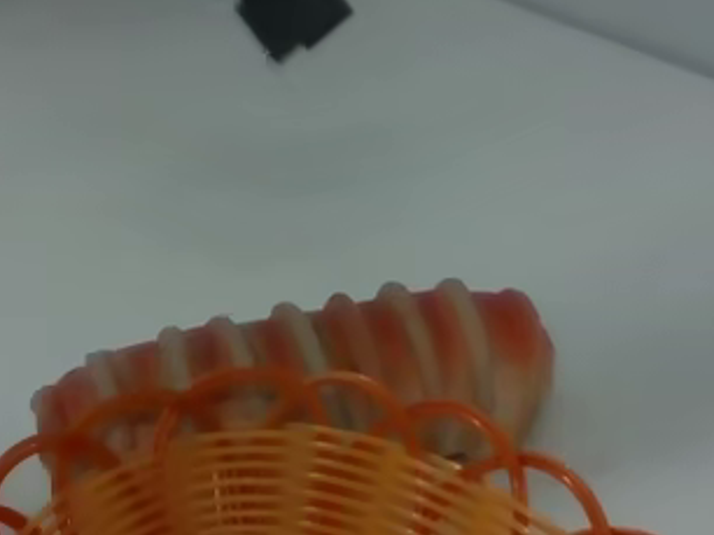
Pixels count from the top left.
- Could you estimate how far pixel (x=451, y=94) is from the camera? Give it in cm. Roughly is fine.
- It's about 66 centimetres away.
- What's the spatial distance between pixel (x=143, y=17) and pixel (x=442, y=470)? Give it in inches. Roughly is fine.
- Close to 21 inches.
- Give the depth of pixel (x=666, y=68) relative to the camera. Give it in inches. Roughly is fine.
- Approximately 27 inches.
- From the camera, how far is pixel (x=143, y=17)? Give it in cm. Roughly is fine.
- The camera is 81 centimetres from pixel (x=143, y=17).
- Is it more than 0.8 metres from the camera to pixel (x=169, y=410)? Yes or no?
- No
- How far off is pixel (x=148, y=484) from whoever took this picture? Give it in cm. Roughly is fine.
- Approximately 35 centimetres.
